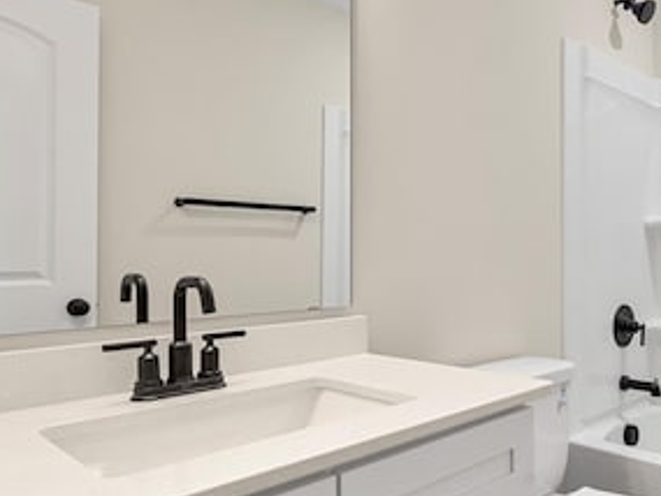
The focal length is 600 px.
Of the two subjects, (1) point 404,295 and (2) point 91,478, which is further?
(1) point 404,295

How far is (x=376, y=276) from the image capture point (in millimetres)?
1568

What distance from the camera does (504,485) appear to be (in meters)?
0.99

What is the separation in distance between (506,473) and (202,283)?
0.64 m

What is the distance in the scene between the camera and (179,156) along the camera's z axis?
1320 millimetres

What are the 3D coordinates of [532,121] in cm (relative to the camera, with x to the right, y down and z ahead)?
(70, -44, 196)

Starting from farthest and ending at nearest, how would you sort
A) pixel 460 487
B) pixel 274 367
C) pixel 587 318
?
pixel 587 318 → pixel 274 367 → pixel 460 487

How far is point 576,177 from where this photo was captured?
206cm

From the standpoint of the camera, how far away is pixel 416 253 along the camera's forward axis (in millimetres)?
1648

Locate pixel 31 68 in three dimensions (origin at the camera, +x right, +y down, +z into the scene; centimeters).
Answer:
(-47, -30, 118)

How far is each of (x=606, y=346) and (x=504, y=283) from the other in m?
0.65

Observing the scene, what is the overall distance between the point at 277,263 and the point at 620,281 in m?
1.52

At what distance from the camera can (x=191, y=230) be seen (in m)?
1.32

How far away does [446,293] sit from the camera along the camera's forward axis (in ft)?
5.61

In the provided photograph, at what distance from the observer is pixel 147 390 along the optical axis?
1.14 metres

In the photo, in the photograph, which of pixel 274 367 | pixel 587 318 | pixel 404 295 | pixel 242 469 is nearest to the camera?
pixel 242 469

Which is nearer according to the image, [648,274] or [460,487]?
[460,487]

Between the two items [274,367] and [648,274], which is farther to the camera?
[648,274]

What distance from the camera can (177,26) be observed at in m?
1.33

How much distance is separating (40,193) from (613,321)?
192 cm

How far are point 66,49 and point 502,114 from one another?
1.19 metres

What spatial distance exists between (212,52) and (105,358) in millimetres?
642

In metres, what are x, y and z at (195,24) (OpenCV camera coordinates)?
(-0.25, -0.46, 1.35)
